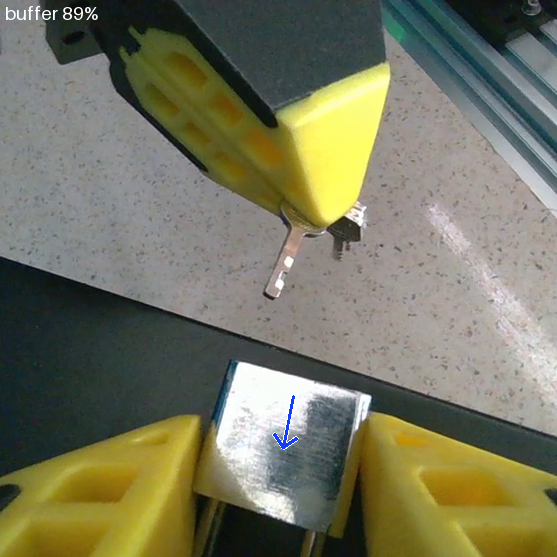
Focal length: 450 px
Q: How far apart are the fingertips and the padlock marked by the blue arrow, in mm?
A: 10 mm.
